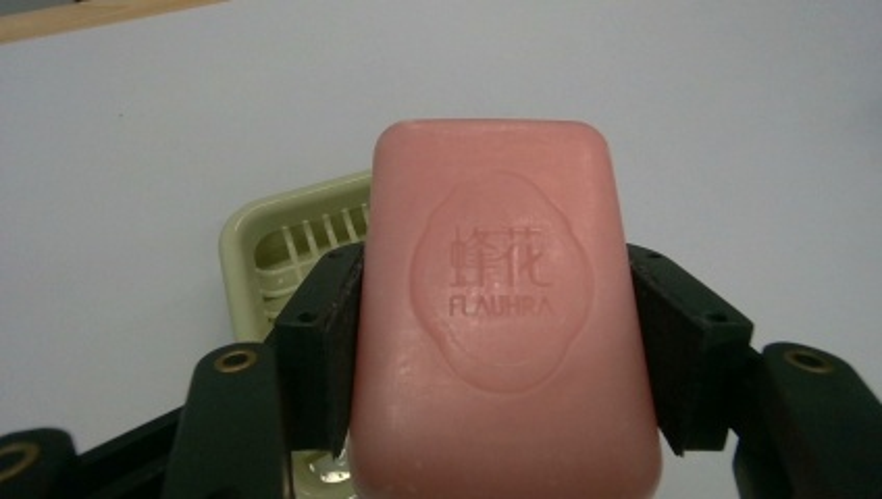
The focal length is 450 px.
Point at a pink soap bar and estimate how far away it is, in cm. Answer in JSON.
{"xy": [504, 400], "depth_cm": 6.9}
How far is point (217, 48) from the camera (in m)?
0.285
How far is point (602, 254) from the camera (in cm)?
7.9
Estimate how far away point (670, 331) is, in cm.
7.3
